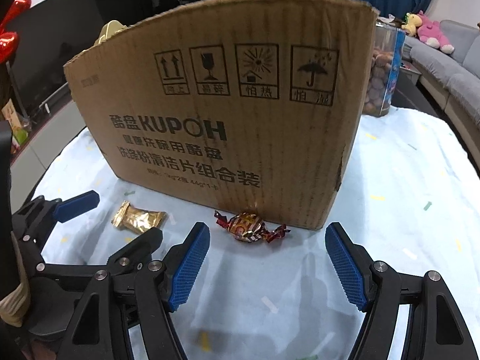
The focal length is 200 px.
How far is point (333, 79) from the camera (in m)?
0.067
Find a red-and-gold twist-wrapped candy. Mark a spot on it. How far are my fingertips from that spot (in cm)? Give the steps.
Where the fingertips would meet: pixel (269, 225), depth ≈ 12.9 cm
Red-and-gold twist-wrapped candy: pixel (247, 227), depth ≈ 14.4 cm
Forward = object depth − fingertip depth = 14.4 − 12.9 = 1.5 cm
Right of the fingertips ≈ -1.6 cm
Down from the fingertips ≈ 0.6 cm
Distance = √(forward² + right² + down²) = √(1.5² + (-1.6)² + 0.6²) = 2.3 cm
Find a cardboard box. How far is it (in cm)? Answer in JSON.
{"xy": [230, 103], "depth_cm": 8.7}
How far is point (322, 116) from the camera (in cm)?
8.0
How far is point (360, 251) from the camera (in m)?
0.087
